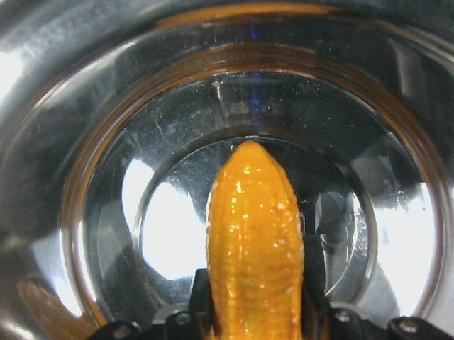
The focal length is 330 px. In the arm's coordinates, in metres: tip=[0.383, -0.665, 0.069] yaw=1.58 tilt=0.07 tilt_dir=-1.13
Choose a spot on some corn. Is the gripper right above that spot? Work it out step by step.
Corn: at (256, 234)
Where the gripper would land: (253, 290)
Offset right in the picture ≈ 0.001 m
Offset up in the picture ≈ 0.037 m
Picture right, in the arm's axes = (cos(yaw), sin(yaw)) = (cos(1.58), sin(1.58)) = (-0.009, 1.000)
Picture up, in the arm's axes = (-sin(yaw), cos(yaw)) = (-1.000, -0.009)
Move = offset right × picture right + offset up × picture up = 0.001 × (-0.009, 1.000) + 0.037 × (-1.000, -0.009) = (-0.037, 0.001) m
Target = tip + move = (0.383, -0.665) + (-0.037, 0.001) = (0.346, -0.664) m
Length of the move = √((-0.037)² + 0.001²) = 0.037 m
Lined up (within 0.02 m)? 0.037 ≥ 0.02, so no
